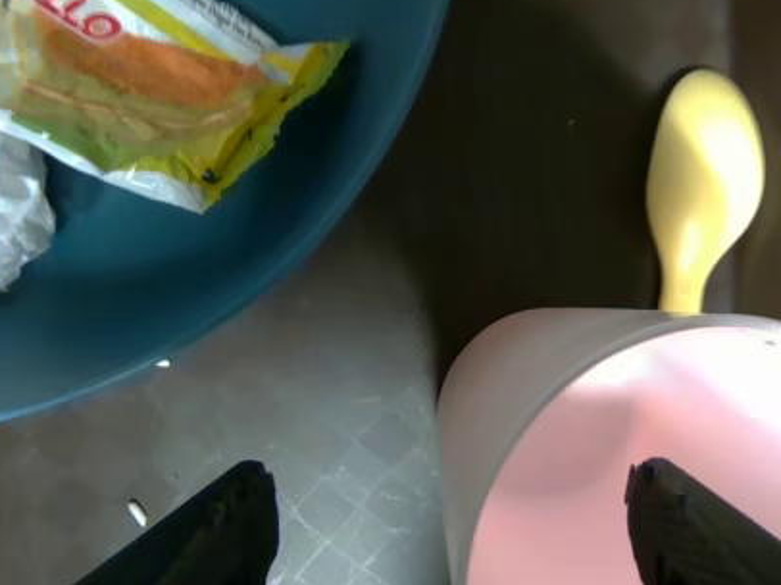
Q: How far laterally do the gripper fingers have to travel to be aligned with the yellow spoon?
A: right: 2.8 inches
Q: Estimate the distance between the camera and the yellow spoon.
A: 6.6 inches
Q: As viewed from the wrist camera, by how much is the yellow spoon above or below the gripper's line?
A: up: 0.9 inches
